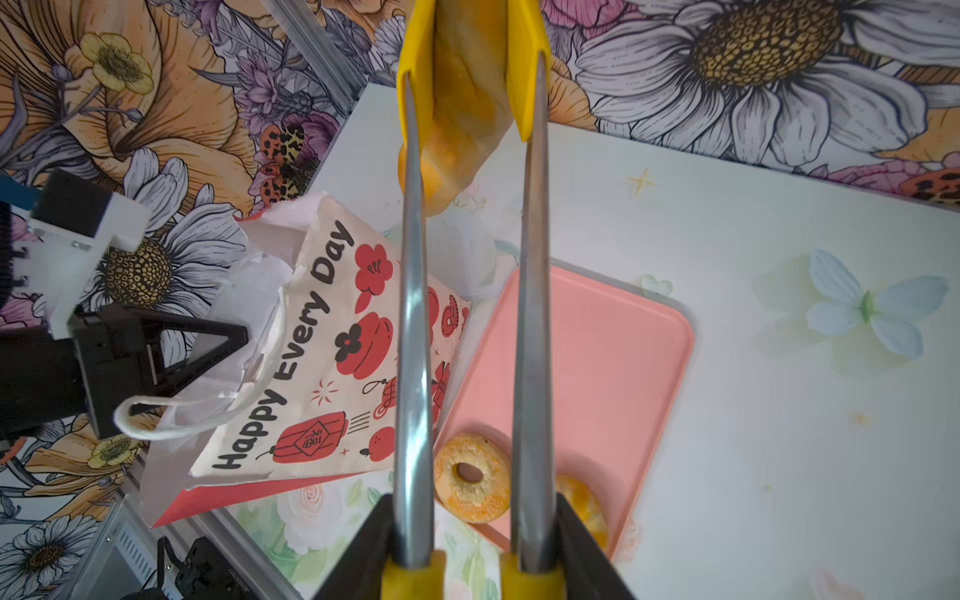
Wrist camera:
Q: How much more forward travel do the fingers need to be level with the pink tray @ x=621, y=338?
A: 0.271 m
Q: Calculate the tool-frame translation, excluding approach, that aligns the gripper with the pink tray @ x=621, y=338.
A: Right 0.169 m; down 0.108 m
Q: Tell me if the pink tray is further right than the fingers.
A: Yes
